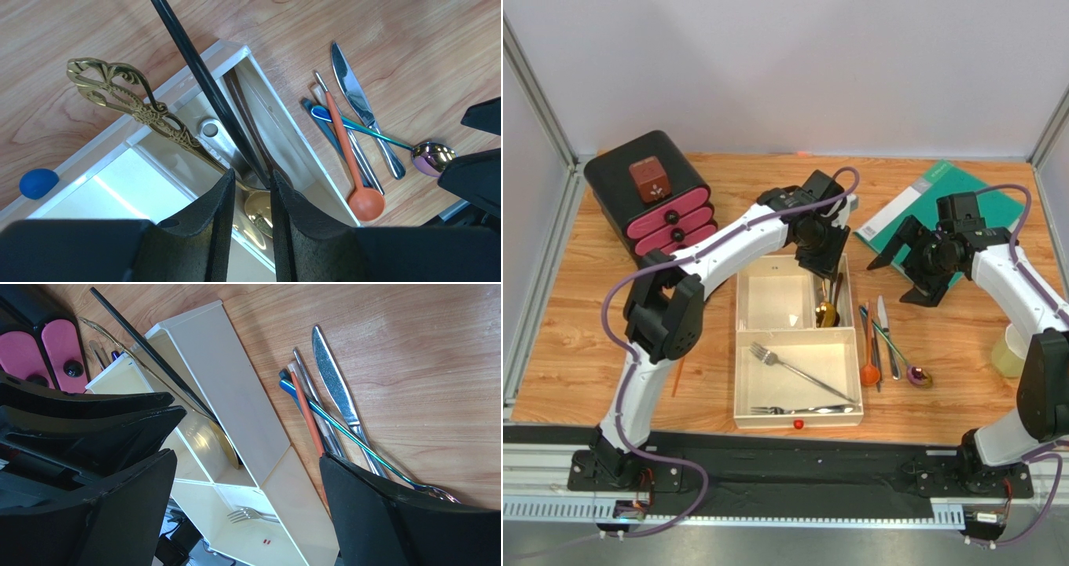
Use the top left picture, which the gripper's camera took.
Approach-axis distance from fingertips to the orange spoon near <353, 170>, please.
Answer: ~6.5 cm.
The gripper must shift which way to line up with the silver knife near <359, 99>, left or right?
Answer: Right.
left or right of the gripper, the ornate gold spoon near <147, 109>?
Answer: Left.
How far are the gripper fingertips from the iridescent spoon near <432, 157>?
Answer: ~23.9 cm.
